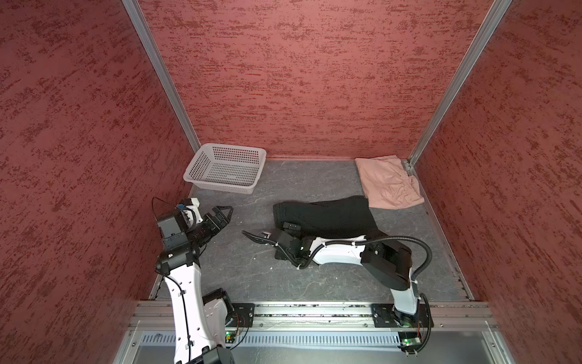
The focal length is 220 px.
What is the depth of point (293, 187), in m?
1.114
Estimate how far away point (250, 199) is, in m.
1.064
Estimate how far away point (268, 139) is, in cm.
116.3
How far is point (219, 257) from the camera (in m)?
0.882
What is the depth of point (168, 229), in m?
0.542
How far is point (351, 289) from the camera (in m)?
0.814
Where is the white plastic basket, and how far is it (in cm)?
(234, 168), 118.8 cm
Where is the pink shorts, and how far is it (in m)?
(386, 184), 1.102 m
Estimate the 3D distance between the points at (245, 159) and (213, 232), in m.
0.589
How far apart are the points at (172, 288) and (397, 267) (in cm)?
49.1
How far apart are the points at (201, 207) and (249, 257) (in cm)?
31.8
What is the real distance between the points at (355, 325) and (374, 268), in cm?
40.0
